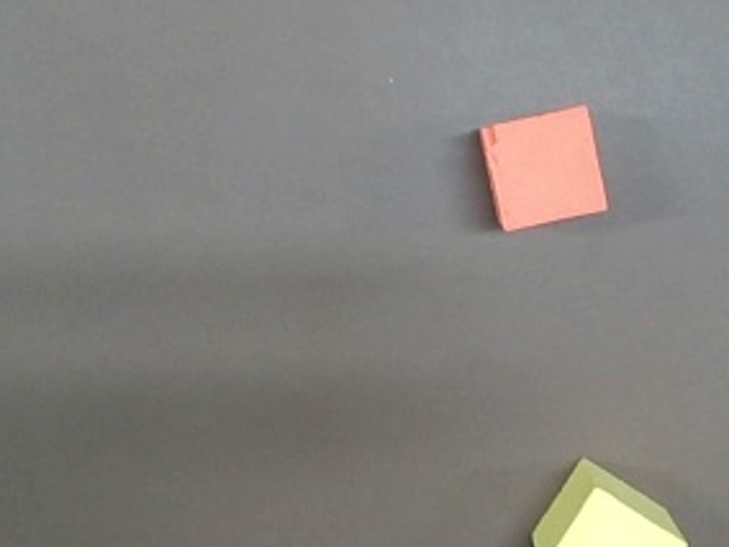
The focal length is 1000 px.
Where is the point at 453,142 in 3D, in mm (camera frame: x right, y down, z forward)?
(55, -80, 600)

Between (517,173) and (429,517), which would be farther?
(429,517)

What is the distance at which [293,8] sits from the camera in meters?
0.597

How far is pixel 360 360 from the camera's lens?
620 mm

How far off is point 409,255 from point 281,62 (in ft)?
0.459

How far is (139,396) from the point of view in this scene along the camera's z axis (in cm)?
63.3

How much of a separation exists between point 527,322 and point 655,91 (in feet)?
0.531

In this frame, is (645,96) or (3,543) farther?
(3,543)

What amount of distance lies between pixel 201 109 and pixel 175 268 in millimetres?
98

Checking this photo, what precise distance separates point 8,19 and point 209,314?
214 millimetres

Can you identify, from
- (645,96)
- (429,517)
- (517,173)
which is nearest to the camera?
(517,173)

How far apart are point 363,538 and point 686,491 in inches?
8.04

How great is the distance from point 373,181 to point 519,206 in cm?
10.6

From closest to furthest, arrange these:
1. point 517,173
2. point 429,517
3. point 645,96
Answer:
1. point 517,173
2. point 645,96
3. point 429,517

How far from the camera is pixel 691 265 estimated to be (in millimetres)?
597

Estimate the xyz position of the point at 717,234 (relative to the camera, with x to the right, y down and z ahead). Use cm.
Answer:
(21.8, -2.4, 59.4)

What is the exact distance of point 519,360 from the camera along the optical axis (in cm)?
61.3

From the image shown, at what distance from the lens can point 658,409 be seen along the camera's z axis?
0.610 meters

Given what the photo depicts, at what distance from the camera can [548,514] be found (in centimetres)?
61.6

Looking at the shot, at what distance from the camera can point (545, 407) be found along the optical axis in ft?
2.018

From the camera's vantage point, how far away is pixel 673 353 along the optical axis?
23.82 inches

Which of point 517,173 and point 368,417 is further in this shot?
point 368,417

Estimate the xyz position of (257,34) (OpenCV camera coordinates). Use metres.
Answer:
(-0.063, -0.144, 0.601)
